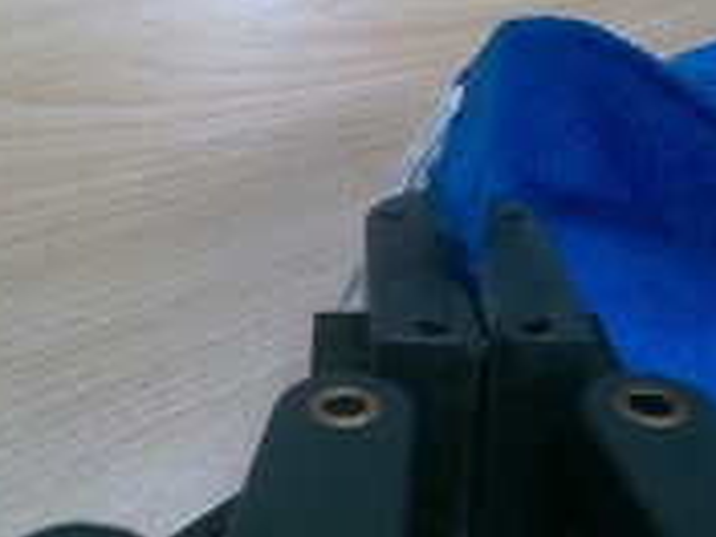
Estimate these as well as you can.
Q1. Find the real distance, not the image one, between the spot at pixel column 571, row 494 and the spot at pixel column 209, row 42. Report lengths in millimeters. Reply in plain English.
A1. The spot at pixel column 571, row 494 and the spot at pixel column 209, row 42 sit about 165 millimeters from each other.

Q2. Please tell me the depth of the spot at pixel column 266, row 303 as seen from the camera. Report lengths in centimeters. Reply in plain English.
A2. Measured from the camera, the spot at pixel column 266, row 303 is 17.7 centimeters away.

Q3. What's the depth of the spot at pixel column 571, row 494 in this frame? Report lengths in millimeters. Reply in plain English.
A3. Looking through the camera, the spot at pixel column 571, row 494 is about 78 millimeters away.

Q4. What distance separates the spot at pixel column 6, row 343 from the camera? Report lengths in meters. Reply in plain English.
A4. The spot at pixel column 6, row 343 appears at a camera distance of 0.160 meters.

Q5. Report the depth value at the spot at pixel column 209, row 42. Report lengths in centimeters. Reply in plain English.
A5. Looking through the camera, the spot at pixel column 209, row 42 is about 21.4 centimeters away.

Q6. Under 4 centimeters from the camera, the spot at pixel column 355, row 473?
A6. no

